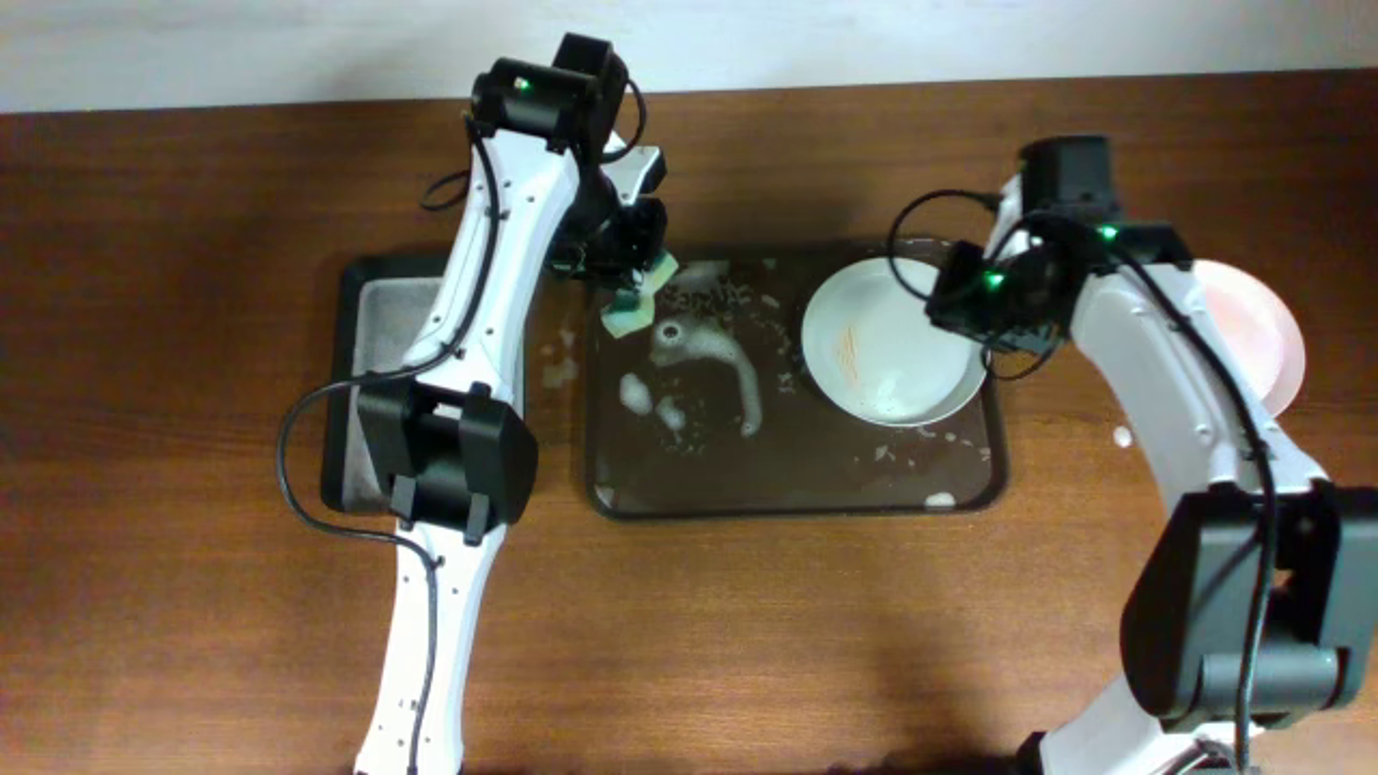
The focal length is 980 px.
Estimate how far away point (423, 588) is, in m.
0.653
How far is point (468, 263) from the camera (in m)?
0.616
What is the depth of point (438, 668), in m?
0.661
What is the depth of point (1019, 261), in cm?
74.2
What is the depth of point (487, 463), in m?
0.603
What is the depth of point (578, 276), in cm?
82.6
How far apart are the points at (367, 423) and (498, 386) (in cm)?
8.3
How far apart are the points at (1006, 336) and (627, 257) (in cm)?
31.1
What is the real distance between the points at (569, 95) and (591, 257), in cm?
17.7
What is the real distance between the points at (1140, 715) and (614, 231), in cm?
49.8
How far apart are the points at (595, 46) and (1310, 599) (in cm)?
58.0
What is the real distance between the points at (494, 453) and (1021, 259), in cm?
41.8
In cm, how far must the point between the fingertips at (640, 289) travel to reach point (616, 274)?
8.5
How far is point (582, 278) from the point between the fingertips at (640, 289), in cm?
8.6
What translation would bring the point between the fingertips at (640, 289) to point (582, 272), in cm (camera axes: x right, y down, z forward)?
-4.4, -0.6, -8.4
